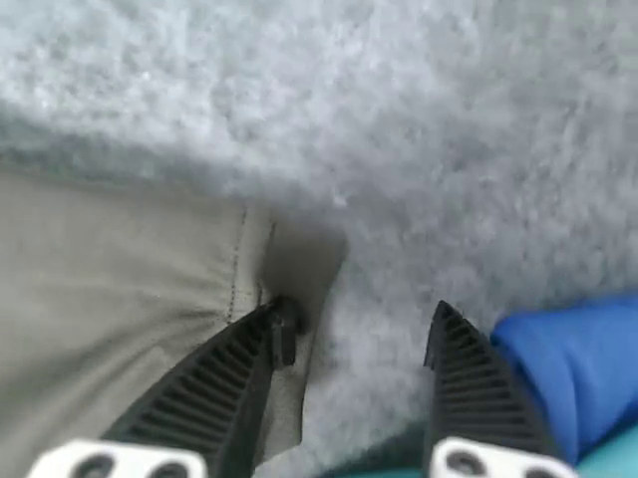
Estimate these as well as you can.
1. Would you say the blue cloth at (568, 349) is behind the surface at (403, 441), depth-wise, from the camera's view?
Nope
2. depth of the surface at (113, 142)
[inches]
Maybe 4.4 inches.
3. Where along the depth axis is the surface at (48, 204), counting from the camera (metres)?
About 0.110 metres from the camera.
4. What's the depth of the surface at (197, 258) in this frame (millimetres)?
Looks like 117 millimetres.
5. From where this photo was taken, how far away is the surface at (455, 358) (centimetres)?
Estimated at 10.2 centimetres.
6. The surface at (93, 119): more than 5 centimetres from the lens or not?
Yep
